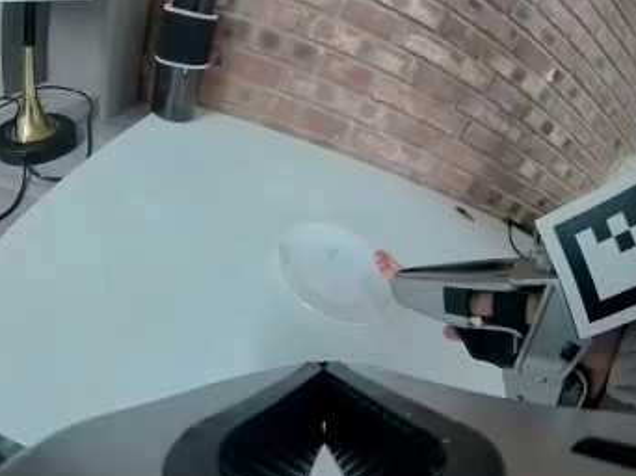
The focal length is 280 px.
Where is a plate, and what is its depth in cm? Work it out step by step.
Position in the image: (335, 270)
Opposite edges: (289, 227), (381, 319)
Apparent size = sqrt((381 - 289)**2 + (319 - 227)**2) = 130 px
True size ~ 14.7 cm
Depth = focal length * true size / apparent size = 280 * 14.7 / 130 = 31.7 cm
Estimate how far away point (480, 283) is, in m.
0.154
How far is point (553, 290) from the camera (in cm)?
11.3
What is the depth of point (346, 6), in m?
0.431
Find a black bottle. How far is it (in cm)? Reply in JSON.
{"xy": [181, 49], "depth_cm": 36.4}
